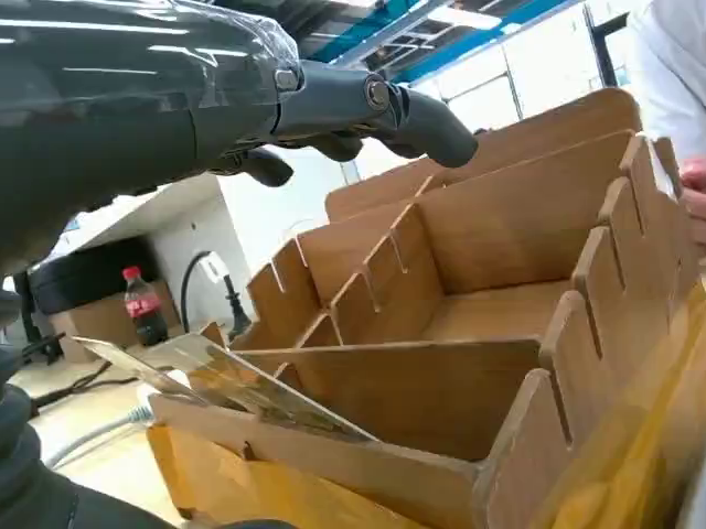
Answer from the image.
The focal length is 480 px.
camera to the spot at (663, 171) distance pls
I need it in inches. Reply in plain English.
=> Depth: 6.6 in.
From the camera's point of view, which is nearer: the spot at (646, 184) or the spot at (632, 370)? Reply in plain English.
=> The spot at (632, 370), it seems.
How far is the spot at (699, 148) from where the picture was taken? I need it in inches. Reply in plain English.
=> Looks like 24.9 in.
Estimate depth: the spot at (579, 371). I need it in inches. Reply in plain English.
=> Looks like 4.5 in.
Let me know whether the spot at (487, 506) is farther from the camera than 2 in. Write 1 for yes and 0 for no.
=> 1
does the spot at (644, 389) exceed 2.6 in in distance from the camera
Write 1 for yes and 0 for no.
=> 1
